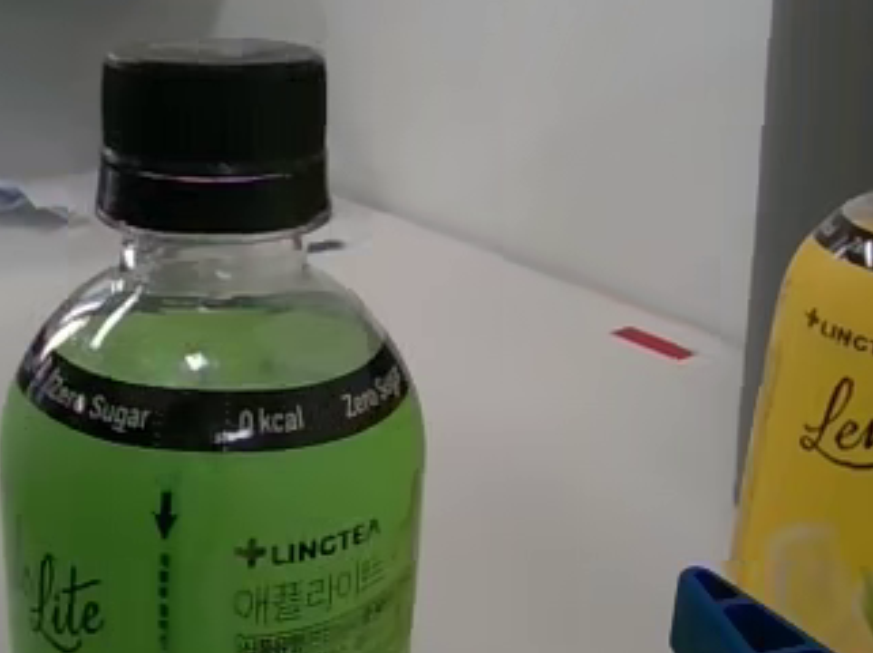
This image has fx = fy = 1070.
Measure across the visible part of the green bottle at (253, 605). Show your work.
Physical span: about 5.8 cm
Edges: (9, 605), (412, 605)
Apparent span = 412 - 9 = 403 px
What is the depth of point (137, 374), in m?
0.135
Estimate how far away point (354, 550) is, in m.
0.140
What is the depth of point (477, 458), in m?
0.470
